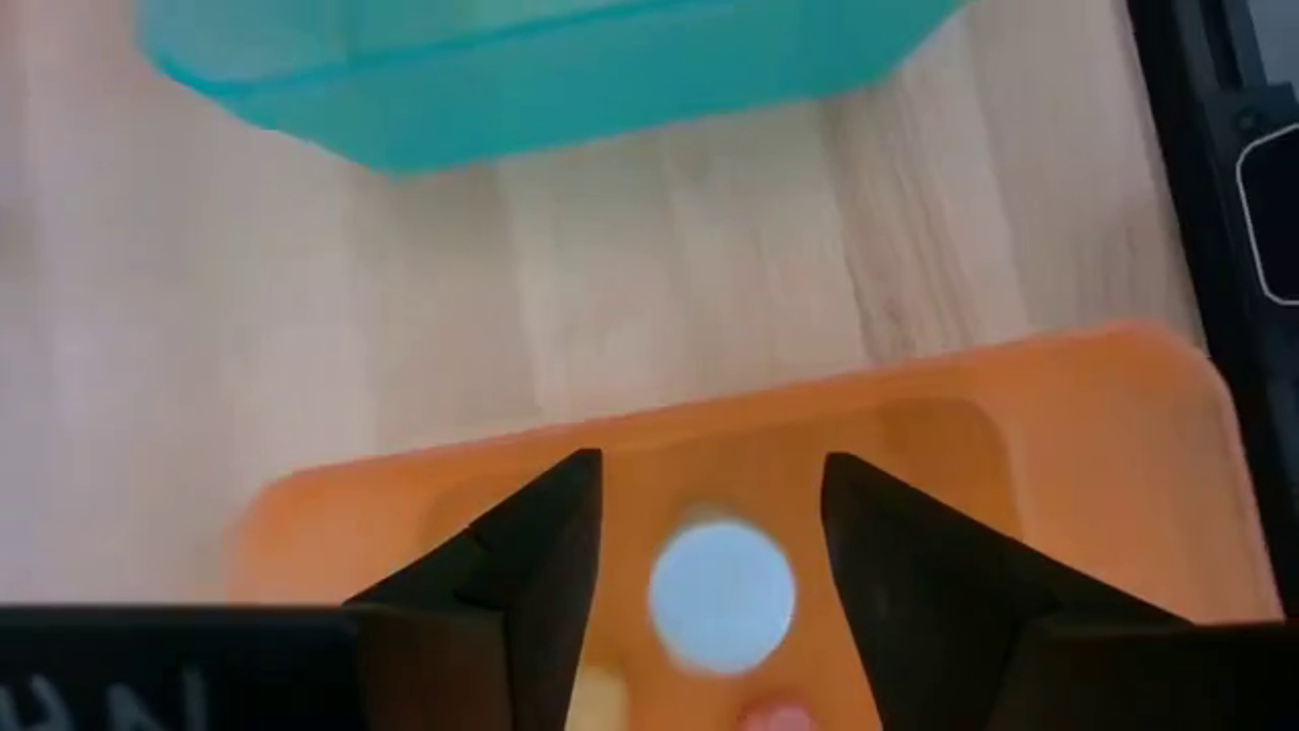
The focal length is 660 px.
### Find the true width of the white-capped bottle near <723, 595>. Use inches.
1.0

